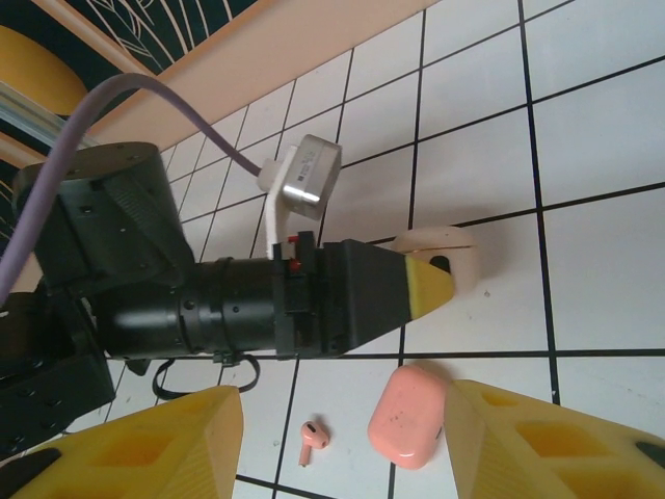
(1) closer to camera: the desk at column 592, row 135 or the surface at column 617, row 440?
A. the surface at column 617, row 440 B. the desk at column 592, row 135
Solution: A
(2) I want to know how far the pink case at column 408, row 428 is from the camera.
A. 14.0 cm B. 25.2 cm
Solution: B
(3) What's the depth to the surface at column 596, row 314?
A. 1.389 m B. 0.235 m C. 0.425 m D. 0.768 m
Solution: B
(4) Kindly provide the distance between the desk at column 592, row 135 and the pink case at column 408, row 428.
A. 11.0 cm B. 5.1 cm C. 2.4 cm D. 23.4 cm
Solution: D
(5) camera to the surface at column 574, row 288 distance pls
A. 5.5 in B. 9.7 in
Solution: B
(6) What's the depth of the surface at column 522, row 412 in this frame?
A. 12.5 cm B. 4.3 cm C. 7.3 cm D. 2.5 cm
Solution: C
